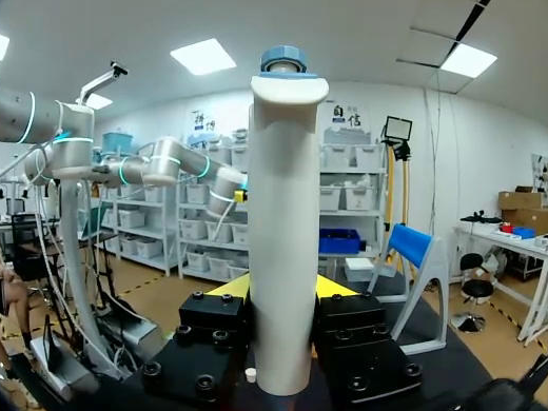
Measure how far pixel (418, 126) and pixel (327, 129) are from each other.
Options: 126 cm | 19 cm | 68 cm | 36 cm
126 cm
What is the distance between pixel (449, 192) and pixel (405, 242), measured point to point?
Options: 267 cm | 484 cm
267 cm
From the camera, how far is pixel (405, 200)?
Options: 66 cm | 204 cm | 116 cm | 37 cm
204 cm
